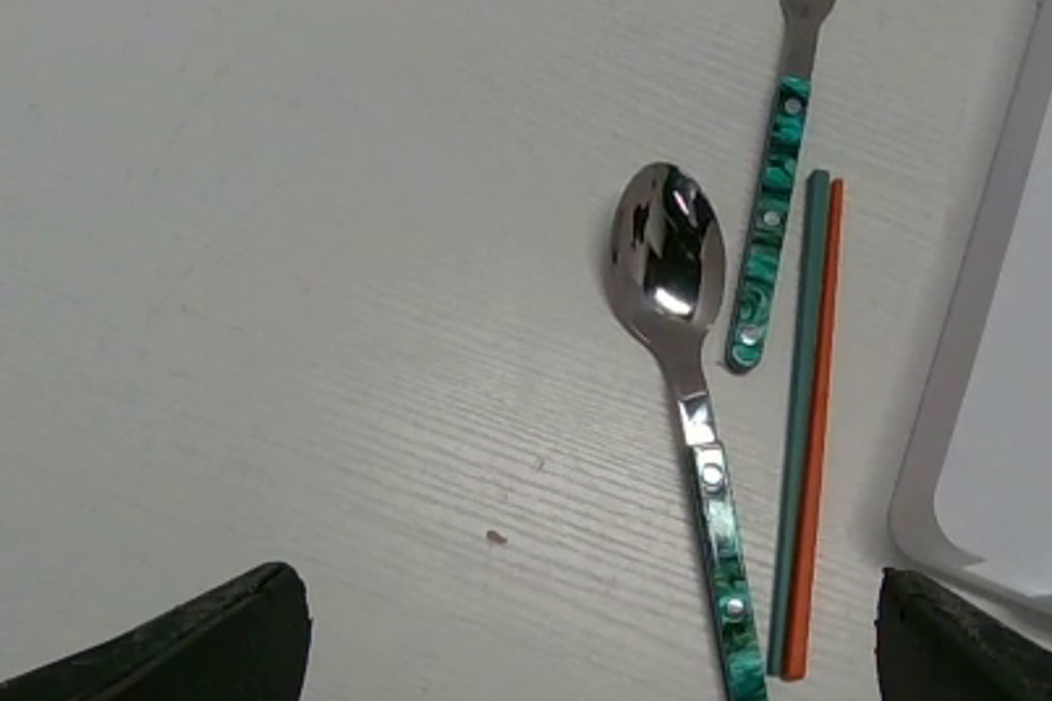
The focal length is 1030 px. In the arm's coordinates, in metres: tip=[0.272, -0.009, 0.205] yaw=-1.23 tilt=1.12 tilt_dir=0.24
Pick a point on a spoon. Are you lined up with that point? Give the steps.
Spoon: at (671, 247)
Where the gripper would land if it went straight down: (484, 655)
Offset right in the picture ≈ 0.056 m
Offset up in the picture ≈ 0.137 m
Picture right, in the arm's axes = (cos(yaw), sin(yaw)) = (cos(-1.23), sin(-1.23)) = (0.334, -0.942)
Picture up, in the arm's axes = (-sin(yaw), cos(yaw)) = (0.942, 0.334)
Move = offset right · picture right + offset up · picture up = 0.056 · (0.334, -0.942) + 0.137 · (0.942, 0.334) = (0.148, -0.007) m
Goal = tip + move = (0.272, -0.009) + (0.148, -0.007) = (0.420, -0.016) m
Length of the move = √(0.148² + (-0.007)²) = 0.148 m
Lined up (within 0.02 m)? 0.148 ≥ 0.02, so no
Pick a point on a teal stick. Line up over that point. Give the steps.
Teal stick: at (809, 304)
Where the gripper would land if it went straight down: (484, 655)
Offset right in the picture ≈ 0.115 m
Offset up in the picture ≈ 0.130 m
Picture right, in the arm's axes = (cos(yaw), sin(yaw)) = (cos(-1.23), sin(-1.23)) = (0.334, -0.942)
Picture up, in the arm's axes = (-sin(yaw), cos(yaw)) = (0.942, 0.334)
Move = offset right · picture right + offset up · picture up = 0.115 · (0.334, -0.942) + 0.130 · (0.942, 0.334) = (0.161, -0.065) m
Goal = tip + move = (0.272, -0.009) + (0.161, -0.065) = (0.433, -0.074) m
Length of the move = √(0.161² + (-0.065)²) = 0.174 m
Lined up before the move (within 0.02 m)? 0.174 ≥ 0.02, so no
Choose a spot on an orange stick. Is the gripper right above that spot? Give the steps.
Orange stick: at (833, 255)
Where the gripper would land if it went straight down: (484, 655)
Offset right in the picture ≈ 0.124 m
Offset up in the picture ≈ 0.150 m
Picture right, in the arm's axes = (cos(yaw), sin(yaw)) = (cos(-1.23), sin(-1.23)) = (0.334, -0.942)
Picture up, in the arm's axes = (-sin(yaw), cos(yaw)) = (0.942, 0.334)
Move = offset right · picture right + offset up · picture up = 0.124 · (0.334, -0.942) + 0.150 · (0.942, 0.334) = (0.183, -0.067) m
Goal = tip + move = (0.272, -0.009) + (0.183, -0.067) = (0.455, -0.076) m
Length of the move = √(0.183² + (-0.067)²) = 0.195 m
Lined up (within 0.02 m)? 0.195 ≥ 0.02, so no
